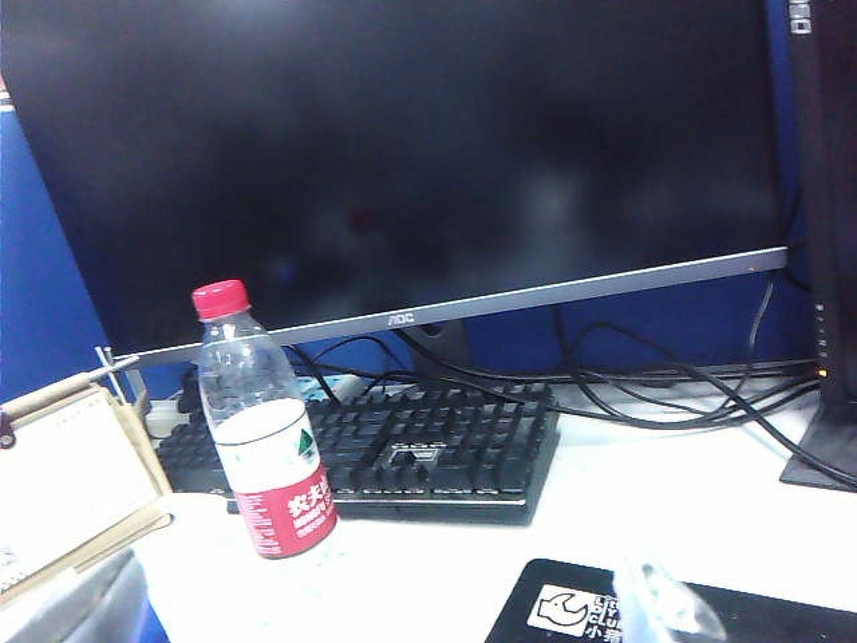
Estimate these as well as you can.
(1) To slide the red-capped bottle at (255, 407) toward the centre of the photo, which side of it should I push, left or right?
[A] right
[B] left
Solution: B
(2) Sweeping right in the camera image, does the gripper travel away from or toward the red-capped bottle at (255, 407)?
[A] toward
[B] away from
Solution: B
